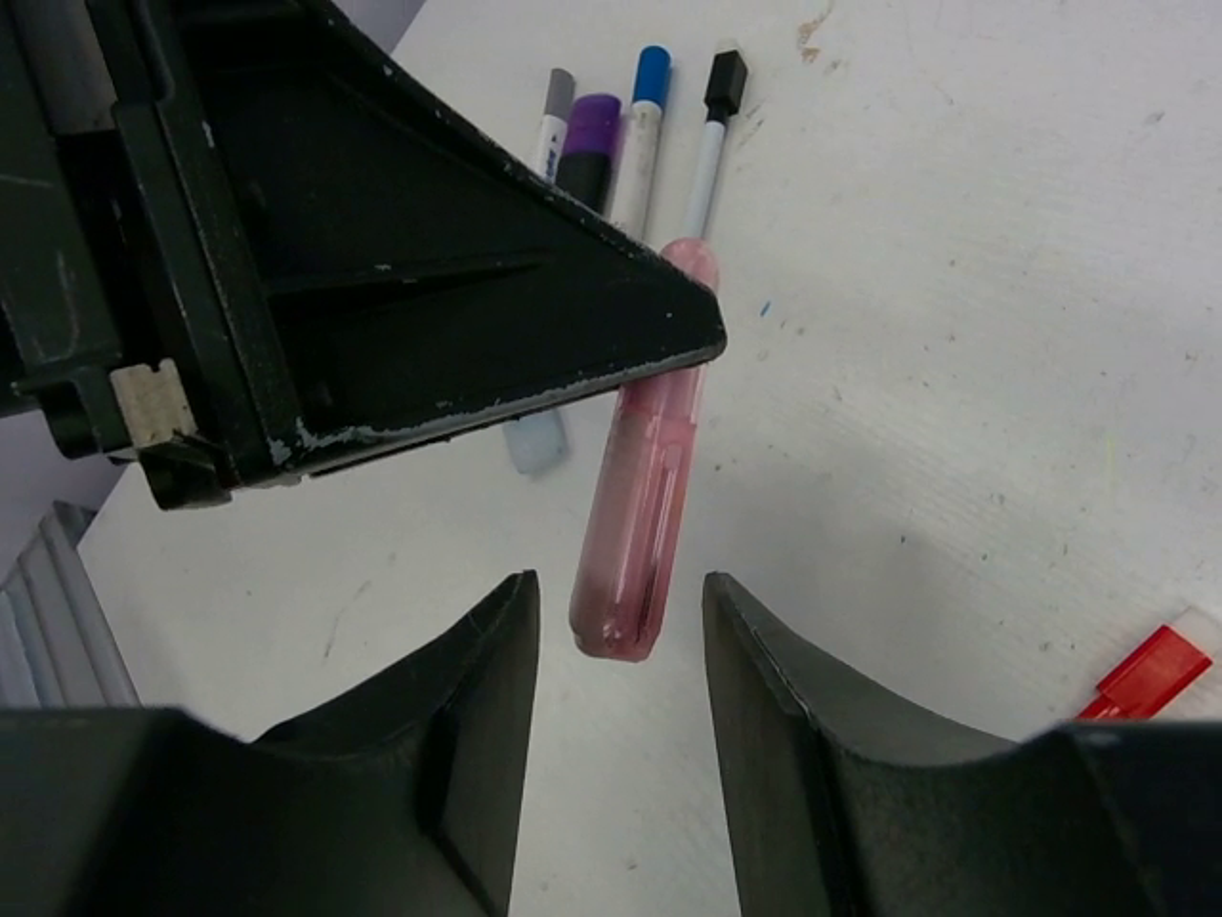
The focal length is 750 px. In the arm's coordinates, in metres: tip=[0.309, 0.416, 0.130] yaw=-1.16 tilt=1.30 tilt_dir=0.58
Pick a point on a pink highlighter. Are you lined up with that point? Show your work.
Pink highlighter: at (648, 478)
Going straight down, the gripper lands at: (619, 560)
Error right in the image: about 0.011 m
Error up in the image: about 0.014 m
Image right, in the arm's axes = (cos(yaw), sin(yaw)) = (cos(-1.16), sin(-1.16)) = (0.399, -0.917)
Image up, in the arm's axes = (-sin(yaw), cos(yaw)) = (0.917, 0.399)
Move = error right * image right + error up * image up = 0.011 * (0.399, -0.917) + 0.014 * (0.917, 0.399) = (0.017, -0.005) m
Goal = tip + move = (0.309, 0.416) + (0.017, -0.005) = (0.326, 0.411) m
Length of the move = sqrt(0.017^2 + (-0.005)^2) = 0.018 m
Lined up (within 0.02 m)? 0.018 < 0.02, so yes
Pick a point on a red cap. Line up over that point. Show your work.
Red cap: at (1144, 675)
Going straight down, the gripper lands at: (619, 560)
Error right in the image: about 0.090 m
Error up in the image: about -0.017 m
Image right, in the arm's axes = (cos(yaw), sin(yaw)) = (cos(-1.16), sin(-1.16)) = (0.399, -0.917)
Image up, in the arm's axes = (-sin(yaw), cos(yaw)) = (0.917, 0.399)
Move = error right * image right + error up * image up = 0.090 * (0.399, -0.917) + (-0.017) * (0.917, 0.399) = (0.020, -0.089) m
Goal = tip + move = (0.309, 0.416) + (0.020, -0.089) = (0.329, 0.327) m
Length of the move = sqrt(0.020^2 + (-0.089)^2) = 0.091 m
Lined up before the move (within 0.02 m)? 0.091 >= 0.02, so no
